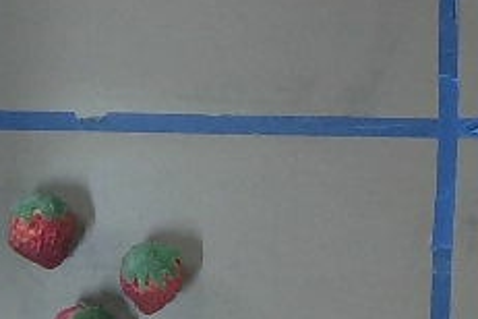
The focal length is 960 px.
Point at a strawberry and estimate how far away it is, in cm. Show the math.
Pixel: (46, 228)
Edges: (15, 211), (74, 247)
Span in pixels = sqrt((74 - 15)^2 + (247 - 211)^2) = 69 px
Actual span ≈ 3.3 cm
Distance from the camera = focal length * actual span / span in pixels = 960 * 3.3 / 69 = 45.9 cm
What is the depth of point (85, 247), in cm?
49.5
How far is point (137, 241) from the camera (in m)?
0.49
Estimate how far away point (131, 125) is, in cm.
48.9
